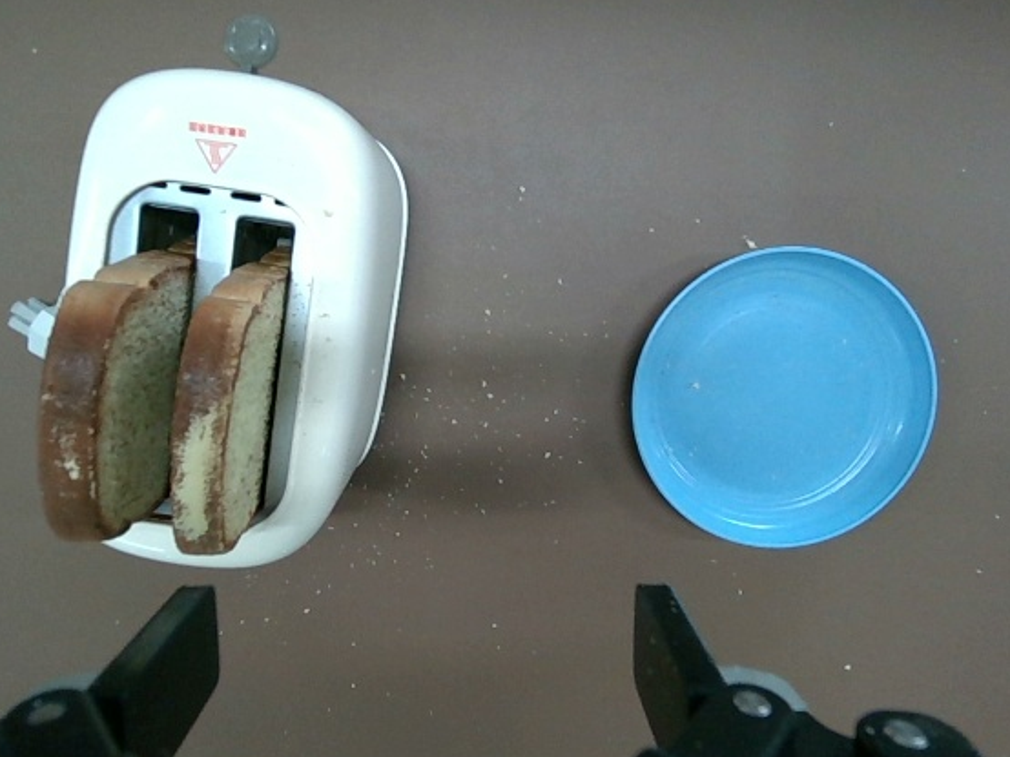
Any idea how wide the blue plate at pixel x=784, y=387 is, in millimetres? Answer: 196
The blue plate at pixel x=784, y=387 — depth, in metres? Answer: 0.472
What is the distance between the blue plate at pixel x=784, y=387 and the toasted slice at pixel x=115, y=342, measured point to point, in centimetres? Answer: 40.6
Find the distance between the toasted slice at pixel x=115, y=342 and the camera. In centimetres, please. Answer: 24.1
